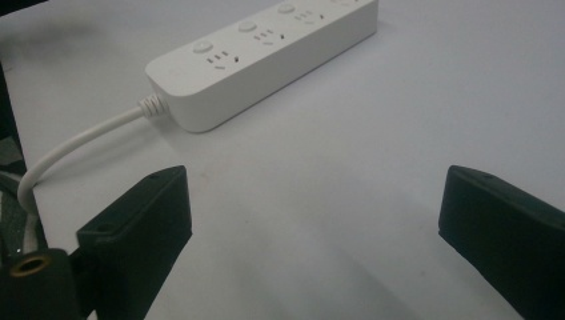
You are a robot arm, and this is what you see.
Can you tell how far the spot at (55, 130) is from the camera?
about 221 mm
Please report the distance between the lens and the spot at (500, 128).
about 172 mm
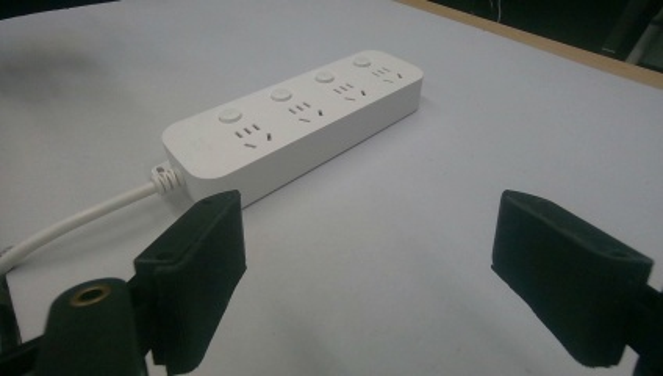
Can you tell how far the spot at (124, 80) is from the camera?
about 320 mm
Please report the distance between the lens and the spot at (548, 141).
about 265 mm
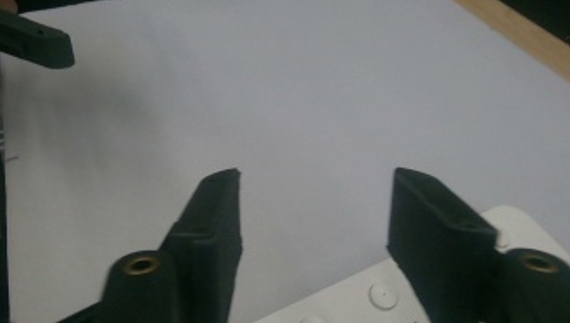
Can you tell how far the spot at (313, 227) is from the camera?
about 253 mm
Please report the distance between the lens and the spot at (558, 194).
about 290 mm
